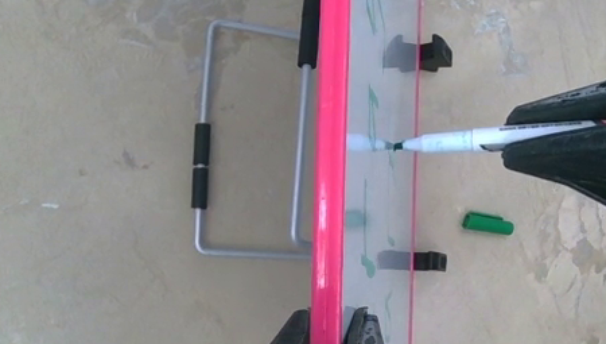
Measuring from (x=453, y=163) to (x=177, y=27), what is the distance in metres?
0.217

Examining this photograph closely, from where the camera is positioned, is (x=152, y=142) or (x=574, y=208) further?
(x=574, y=208)

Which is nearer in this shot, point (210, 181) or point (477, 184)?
point (210, 181)

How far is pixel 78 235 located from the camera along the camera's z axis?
36.4cm

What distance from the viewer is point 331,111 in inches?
4.67

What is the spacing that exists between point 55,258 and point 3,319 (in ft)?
0.146

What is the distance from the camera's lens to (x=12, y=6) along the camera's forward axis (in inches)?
14.58

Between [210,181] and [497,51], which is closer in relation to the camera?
[210,181]

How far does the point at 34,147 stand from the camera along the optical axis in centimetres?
36.4

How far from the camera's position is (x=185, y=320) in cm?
37.3

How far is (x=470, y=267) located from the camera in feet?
1.418

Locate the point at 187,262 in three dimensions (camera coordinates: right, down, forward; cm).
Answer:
(-7.3, 5.8, 37.8)

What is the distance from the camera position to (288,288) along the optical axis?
39.2cm

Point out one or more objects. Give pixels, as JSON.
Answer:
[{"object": "marker", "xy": [458, 140]}, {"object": "wire stand", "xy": [248, 143]}]

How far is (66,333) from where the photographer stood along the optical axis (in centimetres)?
35.5

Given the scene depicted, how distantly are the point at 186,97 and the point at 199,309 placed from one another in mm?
137

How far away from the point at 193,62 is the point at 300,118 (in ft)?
0.256

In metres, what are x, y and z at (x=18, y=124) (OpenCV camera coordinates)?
(-0.167, -0.027, 0.363)
